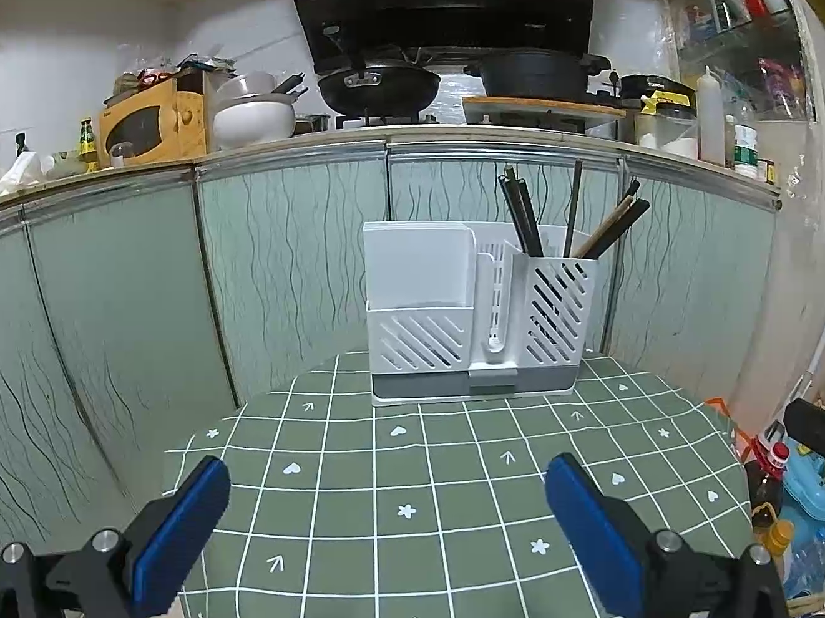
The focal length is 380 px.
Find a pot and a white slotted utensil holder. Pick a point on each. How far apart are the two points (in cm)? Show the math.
Pot: pixel (512, 72), depth ≈ 70.8 cm
White slotted utensil holder: pixel (467, 317), depth ≈ 36.9 cm
Gap in the image plane ≈ 68.9 cm
Depth gap = 70.8 - 36.9 = 33.9 cm
Total distance = √(gap in the image plane² + depth gap²) = √(68.9² + 33.9²) = 76.8 cm
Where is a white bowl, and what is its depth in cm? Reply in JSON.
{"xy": [259, 120], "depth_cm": 66.6}
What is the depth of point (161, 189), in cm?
65.5
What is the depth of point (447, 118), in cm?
107.7
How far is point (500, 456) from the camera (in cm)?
33.4
